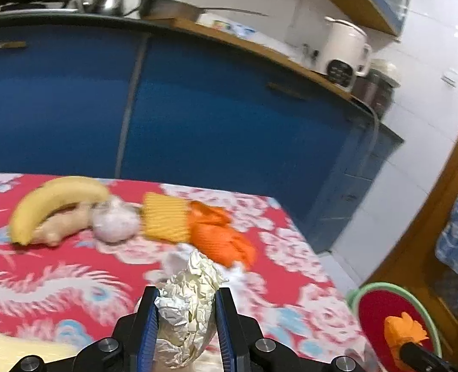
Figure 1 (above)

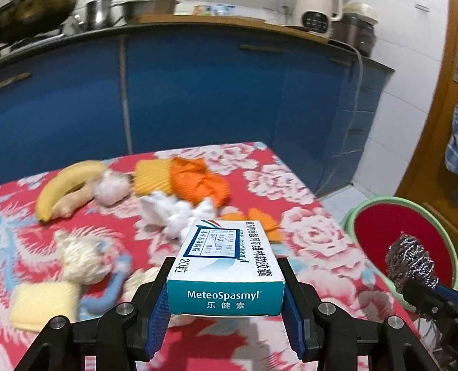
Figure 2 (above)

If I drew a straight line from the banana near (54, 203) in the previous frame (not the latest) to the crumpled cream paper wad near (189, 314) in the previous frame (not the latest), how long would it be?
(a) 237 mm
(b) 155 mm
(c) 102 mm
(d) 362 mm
a

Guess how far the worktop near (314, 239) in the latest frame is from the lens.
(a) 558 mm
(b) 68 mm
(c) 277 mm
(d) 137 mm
c

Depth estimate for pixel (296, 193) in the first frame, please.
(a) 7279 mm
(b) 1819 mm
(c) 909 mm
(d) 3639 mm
c

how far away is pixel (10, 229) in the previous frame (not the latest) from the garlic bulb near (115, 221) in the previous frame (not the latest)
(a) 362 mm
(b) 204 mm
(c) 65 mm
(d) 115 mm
d

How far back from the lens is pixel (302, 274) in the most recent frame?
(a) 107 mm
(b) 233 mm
b

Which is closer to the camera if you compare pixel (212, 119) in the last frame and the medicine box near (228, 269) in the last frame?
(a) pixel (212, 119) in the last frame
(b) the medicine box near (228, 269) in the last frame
b

